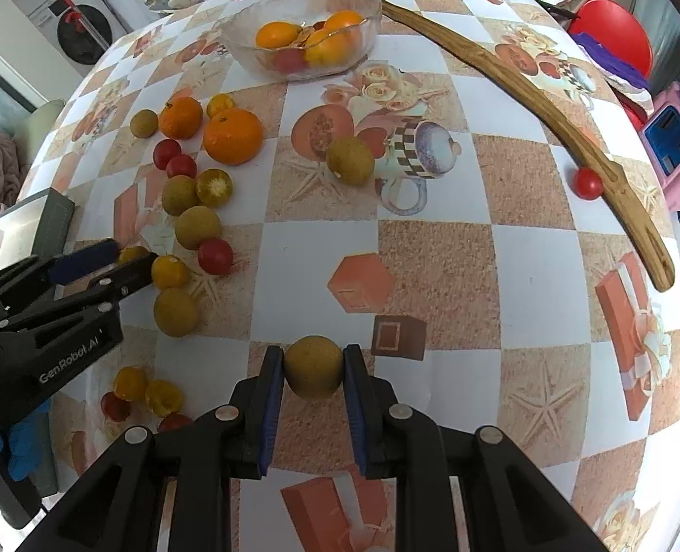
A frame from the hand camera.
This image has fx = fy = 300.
[INFO] larger camera distance the point at x=69, y=380 or the point at x=468, y=325: point at x=468, y=325
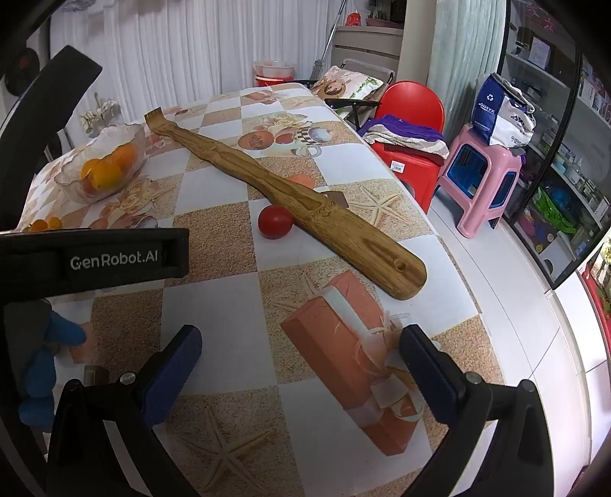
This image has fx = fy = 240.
[INFO] larger camera distance the point at x=476, y=244 or the point at x=248, y=109: point at x=476, y=244
